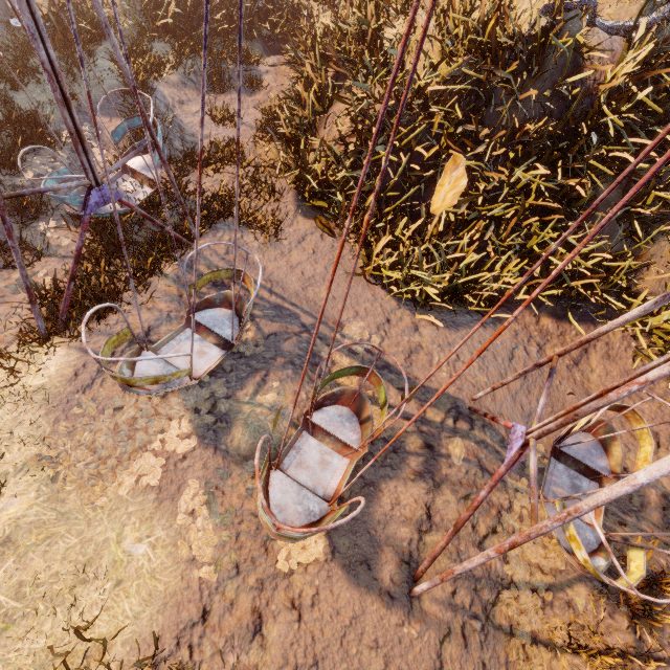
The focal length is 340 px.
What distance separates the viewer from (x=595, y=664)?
4105mm

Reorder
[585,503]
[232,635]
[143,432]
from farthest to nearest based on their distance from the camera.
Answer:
[143,432], [232,635], [585,503]

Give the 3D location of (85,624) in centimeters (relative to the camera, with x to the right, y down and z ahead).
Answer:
(-248, 288, 333)

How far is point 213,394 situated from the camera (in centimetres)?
523

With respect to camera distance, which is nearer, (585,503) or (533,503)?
(585,503)

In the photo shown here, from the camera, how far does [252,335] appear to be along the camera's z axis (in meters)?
6.00

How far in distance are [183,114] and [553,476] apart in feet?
40.9

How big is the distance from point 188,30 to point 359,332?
504 inches

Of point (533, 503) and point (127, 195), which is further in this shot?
point (127, 195)

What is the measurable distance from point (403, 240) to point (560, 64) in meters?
4.27

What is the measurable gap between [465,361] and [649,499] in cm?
383

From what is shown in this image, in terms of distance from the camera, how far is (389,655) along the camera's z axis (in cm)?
364

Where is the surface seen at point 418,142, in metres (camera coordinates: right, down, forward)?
(1.92, -4.44, 7.75)

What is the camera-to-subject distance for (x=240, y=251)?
6.88 m

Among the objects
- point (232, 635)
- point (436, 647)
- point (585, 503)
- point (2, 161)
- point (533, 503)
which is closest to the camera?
point (585, 503)

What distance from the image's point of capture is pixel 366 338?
20.4ft

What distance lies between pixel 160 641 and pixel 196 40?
52.3 ft

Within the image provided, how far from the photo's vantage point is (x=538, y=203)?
673 cm

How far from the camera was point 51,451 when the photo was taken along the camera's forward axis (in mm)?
4109

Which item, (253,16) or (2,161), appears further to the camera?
(253,16)

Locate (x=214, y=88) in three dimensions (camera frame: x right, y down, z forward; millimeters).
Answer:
(-3905, -7963, 10820)

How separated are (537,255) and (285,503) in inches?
258

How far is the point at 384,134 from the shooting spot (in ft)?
24.7
